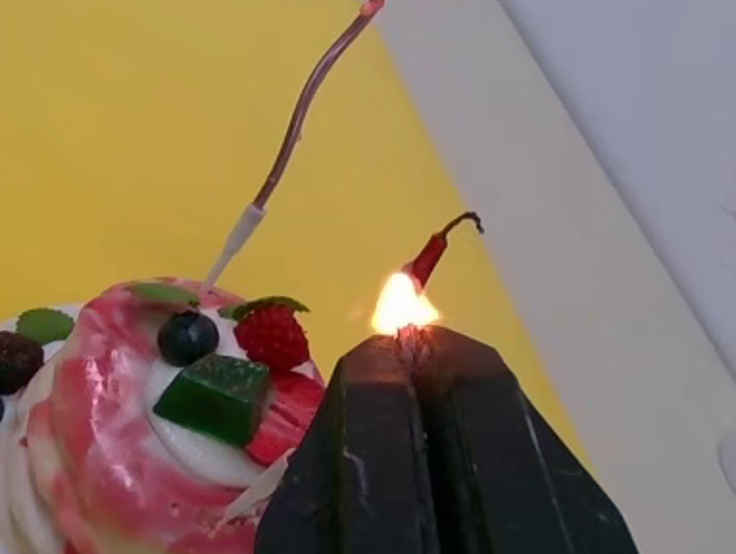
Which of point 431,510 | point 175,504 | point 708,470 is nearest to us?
point 431,510

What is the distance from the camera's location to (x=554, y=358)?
44.9cm

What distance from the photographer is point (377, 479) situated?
0.066m

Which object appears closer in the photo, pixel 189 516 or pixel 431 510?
pixel 431 510

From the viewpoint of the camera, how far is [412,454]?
6.9 cm

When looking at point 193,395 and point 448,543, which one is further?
point 193,395

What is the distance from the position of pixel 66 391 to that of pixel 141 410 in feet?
0.062

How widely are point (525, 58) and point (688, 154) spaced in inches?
7.07

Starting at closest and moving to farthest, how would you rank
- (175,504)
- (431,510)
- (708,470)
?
(431,510) → (175,504) → (708,470)

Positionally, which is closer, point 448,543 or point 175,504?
point 448,543

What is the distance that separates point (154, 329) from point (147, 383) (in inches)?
0.66

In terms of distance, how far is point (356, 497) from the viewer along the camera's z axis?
64mm

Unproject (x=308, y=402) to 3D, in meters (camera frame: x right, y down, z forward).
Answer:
(-0.015, 0.033, 0.195)

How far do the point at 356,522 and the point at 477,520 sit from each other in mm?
10

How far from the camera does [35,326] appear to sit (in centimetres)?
23.2

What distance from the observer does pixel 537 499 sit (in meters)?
0.065

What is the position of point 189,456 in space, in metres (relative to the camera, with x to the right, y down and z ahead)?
(-0.042, 0.042, 0.174)

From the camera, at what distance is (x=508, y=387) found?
0.078 meters

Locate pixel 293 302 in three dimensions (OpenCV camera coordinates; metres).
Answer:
(-0.020, 0.007, 0.202)

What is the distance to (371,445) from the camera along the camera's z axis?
0.228 ft

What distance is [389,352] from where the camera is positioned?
0.283ft

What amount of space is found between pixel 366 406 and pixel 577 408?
0.382 metres
